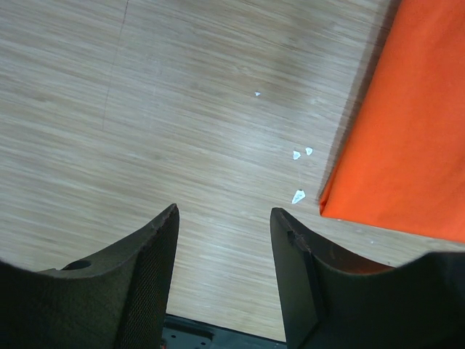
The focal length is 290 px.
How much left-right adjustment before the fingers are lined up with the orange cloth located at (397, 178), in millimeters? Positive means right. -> +136
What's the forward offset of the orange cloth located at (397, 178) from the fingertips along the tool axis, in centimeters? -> 6.1
